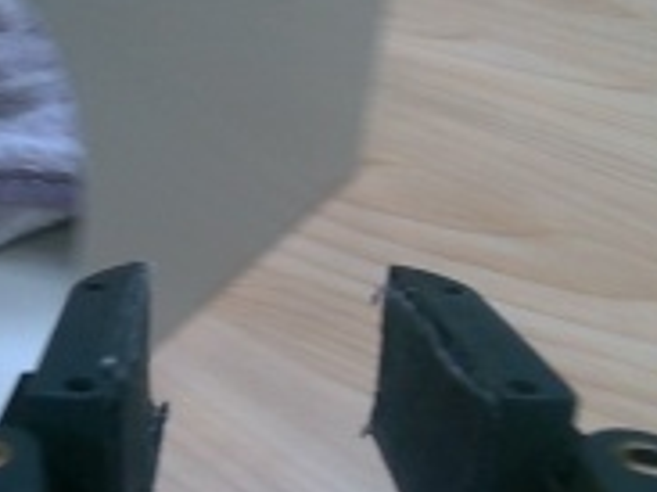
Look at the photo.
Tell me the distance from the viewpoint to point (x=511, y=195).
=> 23.7 cm
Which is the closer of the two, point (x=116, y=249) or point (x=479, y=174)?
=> Point (x=116, y=249)
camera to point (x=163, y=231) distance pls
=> 16.4 cm
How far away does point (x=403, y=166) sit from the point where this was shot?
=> 24.2 cm
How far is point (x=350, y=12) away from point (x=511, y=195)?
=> 7.5 cm
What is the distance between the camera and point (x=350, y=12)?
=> 19.8 cm
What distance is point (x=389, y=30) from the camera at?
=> 31.3 cm
